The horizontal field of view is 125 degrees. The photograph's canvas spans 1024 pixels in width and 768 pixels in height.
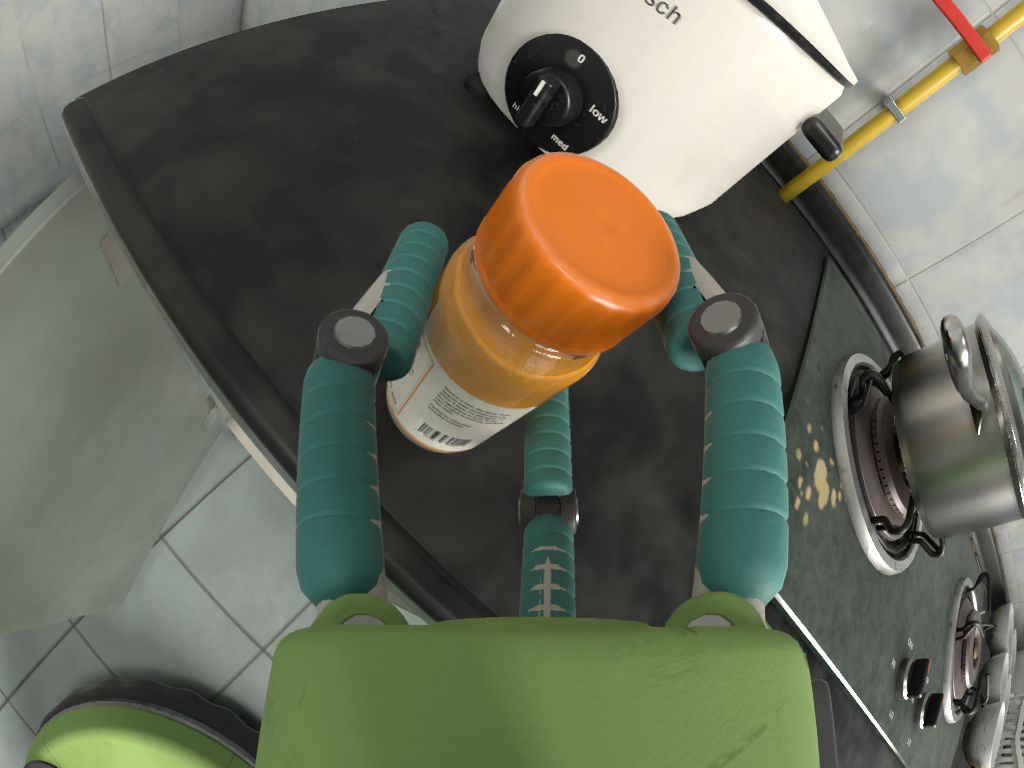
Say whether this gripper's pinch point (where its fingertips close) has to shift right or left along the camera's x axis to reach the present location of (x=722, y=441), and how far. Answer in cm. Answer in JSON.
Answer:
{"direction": "right", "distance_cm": 2.4}

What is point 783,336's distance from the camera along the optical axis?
0.335 metres

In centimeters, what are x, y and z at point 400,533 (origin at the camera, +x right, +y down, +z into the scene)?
(-4.1, 5.5, 16.4)

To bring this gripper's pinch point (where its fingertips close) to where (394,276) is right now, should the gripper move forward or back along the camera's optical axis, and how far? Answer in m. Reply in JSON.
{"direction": "back", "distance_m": 0.027}

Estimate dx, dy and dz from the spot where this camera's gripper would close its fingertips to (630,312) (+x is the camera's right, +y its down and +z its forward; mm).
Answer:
(12, 8, -50)

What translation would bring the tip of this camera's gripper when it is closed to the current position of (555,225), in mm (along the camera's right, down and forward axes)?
(-1, -6, -51)

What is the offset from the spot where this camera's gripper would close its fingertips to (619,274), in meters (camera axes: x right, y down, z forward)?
(0.011, 0.002, -0.049)

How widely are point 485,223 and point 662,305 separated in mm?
37

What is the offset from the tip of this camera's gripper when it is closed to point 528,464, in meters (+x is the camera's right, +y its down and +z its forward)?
(-0.003, 0.044, 0.005)

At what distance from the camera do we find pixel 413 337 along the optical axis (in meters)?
0.095

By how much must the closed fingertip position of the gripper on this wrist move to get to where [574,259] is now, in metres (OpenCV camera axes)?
(0.002, 0.000, -0.052)

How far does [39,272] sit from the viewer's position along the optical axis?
179 mm

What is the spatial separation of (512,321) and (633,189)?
3.9 centimetres

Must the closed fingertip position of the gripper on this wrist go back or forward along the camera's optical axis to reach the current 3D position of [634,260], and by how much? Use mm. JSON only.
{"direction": "back", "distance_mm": 45}

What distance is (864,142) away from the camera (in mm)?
348

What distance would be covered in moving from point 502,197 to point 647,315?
34 millimetres

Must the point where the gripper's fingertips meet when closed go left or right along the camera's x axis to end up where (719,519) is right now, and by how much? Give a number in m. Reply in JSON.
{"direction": "right", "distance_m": 0.021}

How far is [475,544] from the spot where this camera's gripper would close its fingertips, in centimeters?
9.9

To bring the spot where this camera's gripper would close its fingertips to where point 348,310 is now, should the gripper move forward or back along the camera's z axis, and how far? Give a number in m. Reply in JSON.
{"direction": "back", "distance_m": 0.041}

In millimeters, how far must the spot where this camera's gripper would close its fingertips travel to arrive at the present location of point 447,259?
105
